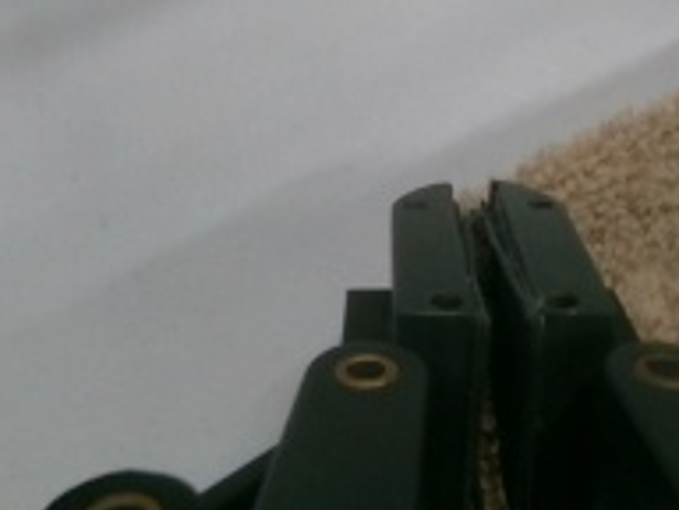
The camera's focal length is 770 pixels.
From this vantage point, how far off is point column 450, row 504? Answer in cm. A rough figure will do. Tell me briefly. Close to 8 centimetres.
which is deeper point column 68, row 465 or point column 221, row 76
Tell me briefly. I'd go with point column 221, row 76.
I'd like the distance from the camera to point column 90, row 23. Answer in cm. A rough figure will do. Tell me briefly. Estimated at 14 centimetres.
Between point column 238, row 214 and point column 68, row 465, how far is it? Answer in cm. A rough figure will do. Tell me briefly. About 5 centimetres.
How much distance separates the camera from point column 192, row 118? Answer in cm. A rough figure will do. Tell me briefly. Its depth is about 14 centimetres.
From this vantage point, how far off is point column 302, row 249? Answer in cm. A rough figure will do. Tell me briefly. 13 centimetres from the camera.
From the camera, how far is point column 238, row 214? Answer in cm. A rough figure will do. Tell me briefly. Depth: 13 centimetres.
